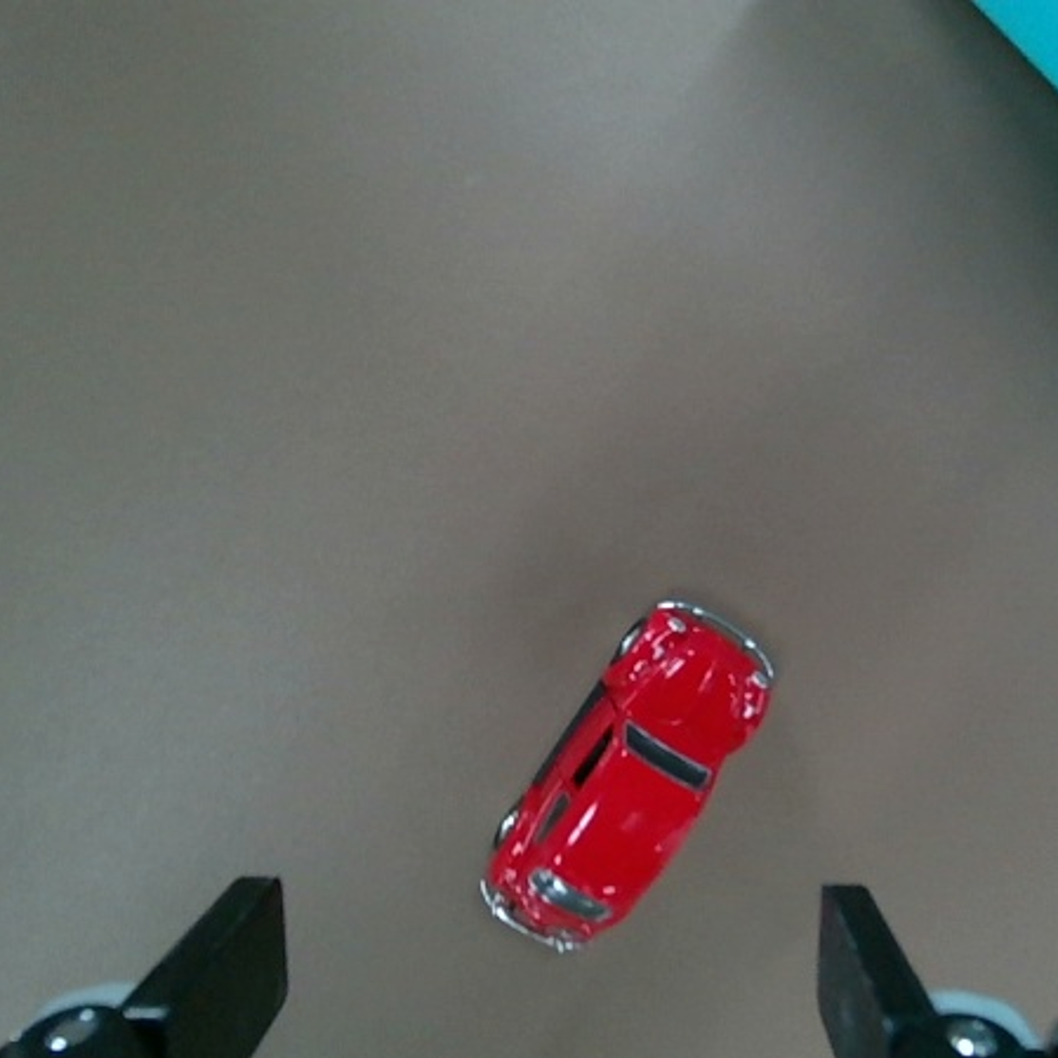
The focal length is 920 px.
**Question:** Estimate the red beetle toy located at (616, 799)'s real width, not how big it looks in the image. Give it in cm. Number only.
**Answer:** 4.8

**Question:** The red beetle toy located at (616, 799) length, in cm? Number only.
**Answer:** 11.3

